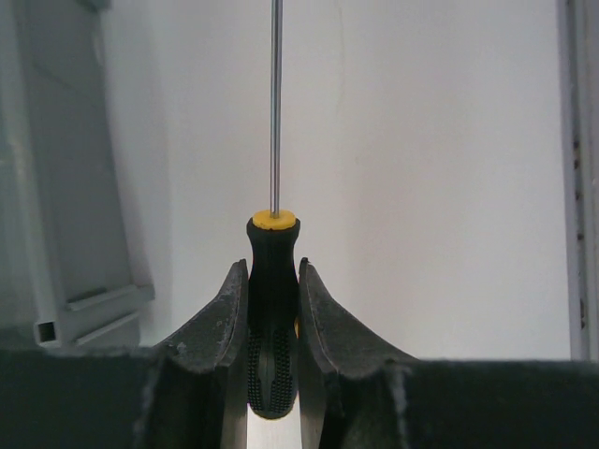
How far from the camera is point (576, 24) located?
435mm

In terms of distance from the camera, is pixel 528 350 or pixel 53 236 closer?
pixel 53 236

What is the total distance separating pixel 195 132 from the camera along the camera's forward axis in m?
0.422

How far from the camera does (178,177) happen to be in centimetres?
42.2

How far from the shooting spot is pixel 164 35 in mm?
423

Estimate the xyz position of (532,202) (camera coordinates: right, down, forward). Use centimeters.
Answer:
(23.6, -2.2, 41.9)

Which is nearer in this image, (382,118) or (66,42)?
(66,42)

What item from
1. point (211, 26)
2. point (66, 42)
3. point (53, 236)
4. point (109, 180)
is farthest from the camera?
point (211, 26)

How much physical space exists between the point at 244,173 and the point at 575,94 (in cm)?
35.4

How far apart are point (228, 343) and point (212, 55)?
1.338 ft

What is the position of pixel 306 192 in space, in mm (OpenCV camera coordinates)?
(7, -33, 421)

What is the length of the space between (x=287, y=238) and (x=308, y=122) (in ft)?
1.027

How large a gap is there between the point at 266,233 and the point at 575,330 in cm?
42.8

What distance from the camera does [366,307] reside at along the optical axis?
1.378 feet

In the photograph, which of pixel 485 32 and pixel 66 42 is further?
pixel 485 32

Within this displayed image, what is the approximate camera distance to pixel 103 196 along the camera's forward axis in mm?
370

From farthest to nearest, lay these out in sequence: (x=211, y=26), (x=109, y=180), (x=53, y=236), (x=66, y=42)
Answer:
1. (x=211, y=26)
2. (x=109, y=180)
3. (x=66, y=42)
4. (x=53, y=236)

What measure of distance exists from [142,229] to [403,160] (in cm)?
28.3

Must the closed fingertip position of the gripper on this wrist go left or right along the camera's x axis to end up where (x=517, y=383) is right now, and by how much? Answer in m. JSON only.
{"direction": "right", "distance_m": 0.026}

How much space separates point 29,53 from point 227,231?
0.745 ft

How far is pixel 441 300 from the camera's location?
16.52 inches

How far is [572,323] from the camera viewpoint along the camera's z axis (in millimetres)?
421

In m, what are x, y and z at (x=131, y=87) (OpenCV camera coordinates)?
(-0.180, -0.147, 0.423)

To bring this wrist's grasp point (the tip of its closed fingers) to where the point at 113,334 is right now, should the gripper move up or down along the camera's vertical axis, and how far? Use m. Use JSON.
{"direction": "down", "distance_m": 0.075}

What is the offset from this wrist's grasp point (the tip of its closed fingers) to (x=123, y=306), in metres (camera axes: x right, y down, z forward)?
(-0.148, 0.056, 0.200)

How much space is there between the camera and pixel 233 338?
0.080 meters

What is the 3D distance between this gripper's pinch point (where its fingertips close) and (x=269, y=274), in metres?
0.019
